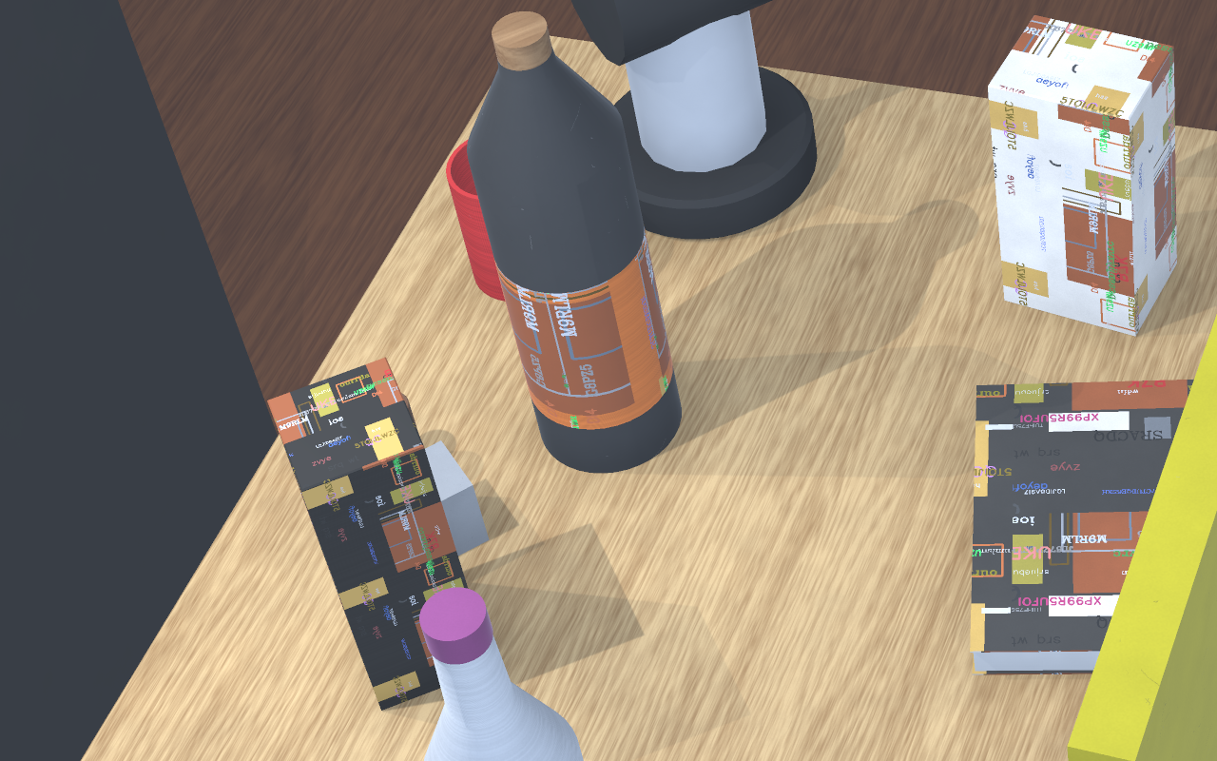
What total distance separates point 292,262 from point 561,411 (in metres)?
1.151

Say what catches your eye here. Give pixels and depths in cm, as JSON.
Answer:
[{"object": "box", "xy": [373, 517], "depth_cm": 147.1}]

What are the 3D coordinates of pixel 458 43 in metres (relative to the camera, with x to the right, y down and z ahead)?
(-0.158, -0.356, 2.941)

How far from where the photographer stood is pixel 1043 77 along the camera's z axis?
5.213 feet

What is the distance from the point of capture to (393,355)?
1772mm

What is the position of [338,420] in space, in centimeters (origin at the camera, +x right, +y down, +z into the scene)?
(-14.3, 2.1, 146.9)

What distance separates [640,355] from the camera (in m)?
1.618

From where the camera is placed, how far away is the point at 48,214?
6.895 ft

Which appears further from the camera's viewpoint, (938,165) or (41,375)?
(41,375)

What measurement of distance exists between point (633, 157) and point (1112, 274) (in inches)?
13.19

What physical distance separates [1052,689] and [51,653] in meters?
0.980

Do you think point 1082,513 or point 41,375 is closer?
point 1082,513

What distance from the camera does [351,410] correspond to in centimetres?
147.3

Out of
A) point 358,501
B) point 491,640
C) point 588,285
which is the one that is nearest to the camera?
point 491,640

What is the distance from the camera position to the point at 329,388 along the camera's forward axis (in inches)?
58.52

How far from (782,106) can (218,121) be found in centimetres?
121.6

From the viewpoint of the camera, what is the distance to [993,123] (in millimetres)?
1612

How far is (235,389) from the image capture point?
7.920 feet
